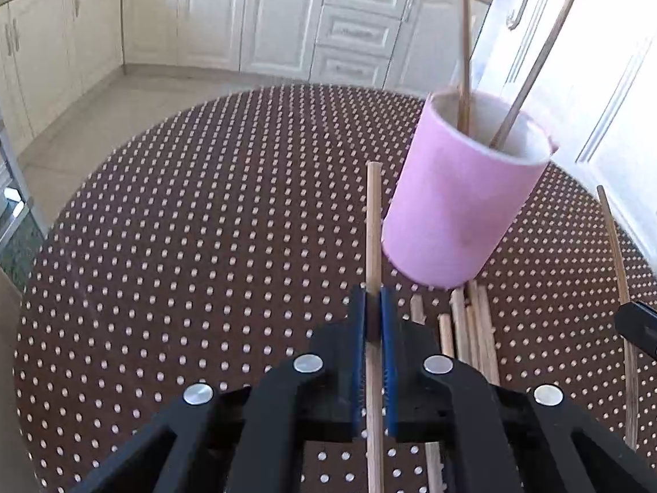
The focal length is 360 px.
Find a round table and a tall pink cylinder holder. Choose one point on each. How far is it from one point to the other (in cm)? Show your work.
Round table: pixel (198, 255), depth ≈ 20.4 cm
Tall pink cylinder holder: pixel (457, 203), depth ≈ 19.7 cm
Difference in the image plane ≈ 16.2 cm
Depth difference = 20.4 − 19.7 = 0.7 cm
Straight-line distance = √(difference in the image plane² + depth difference²) = √(16.2² + 0.7²) = 16.2 cm
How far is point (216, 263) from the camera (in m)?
0.203
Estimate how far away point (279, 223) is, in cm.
23.9
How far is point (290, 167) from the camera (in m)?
0.288
